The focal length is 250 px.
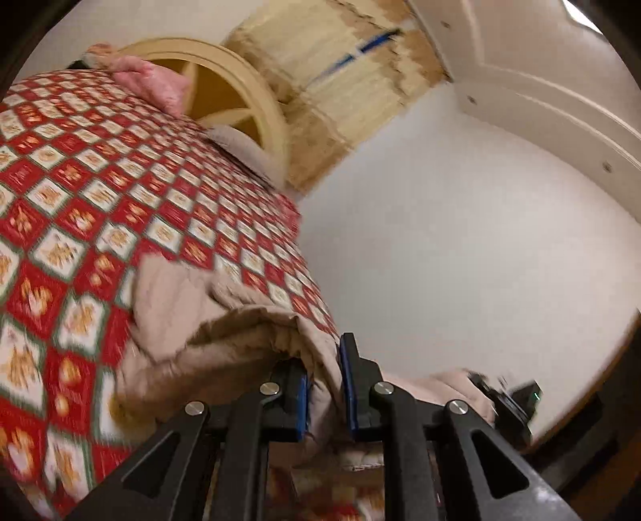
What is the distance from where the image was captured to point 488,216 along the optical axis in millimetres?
1412

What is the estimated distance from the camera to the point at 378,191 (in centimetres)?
205.3

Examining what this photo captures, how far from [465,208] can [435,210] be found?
24.1 cm

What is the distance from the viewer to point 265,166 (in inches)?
54.59

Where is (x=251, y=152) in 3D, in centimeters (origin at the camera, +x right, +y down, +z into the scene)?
(-42.7, -72.2, 129.6)

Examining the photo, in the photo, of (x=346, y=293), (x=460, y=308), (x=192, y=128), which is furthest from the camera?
(x=346, y=293)

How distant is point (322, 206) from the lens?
2213 mm

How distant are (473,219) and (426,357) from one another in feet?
3.26

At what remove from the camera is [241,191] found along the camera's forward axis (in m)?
1.00

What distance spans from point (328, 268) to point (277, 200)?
904mm

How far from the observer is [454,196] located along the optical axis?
63.72 inches

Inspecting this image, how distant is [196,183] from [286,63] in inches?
47.61

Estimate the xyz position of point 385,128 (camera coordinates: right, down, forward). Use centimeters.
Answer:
(52.9, -126.9, 182.4)

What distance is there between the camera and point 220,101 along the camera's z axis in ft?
3.94

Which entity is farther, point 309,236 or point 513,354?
point 309,236

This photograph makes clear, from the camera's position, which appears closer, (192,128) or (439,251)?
(192,128)

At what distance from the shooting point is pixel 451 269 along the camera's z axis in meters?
1.49

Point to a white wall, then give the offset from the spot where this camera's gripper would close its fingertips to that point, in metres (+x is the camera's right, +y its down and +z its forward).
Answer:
[460, 240], offset (0.937, -0.273, 1.375)

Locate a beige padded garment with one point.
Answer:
(208, 341)
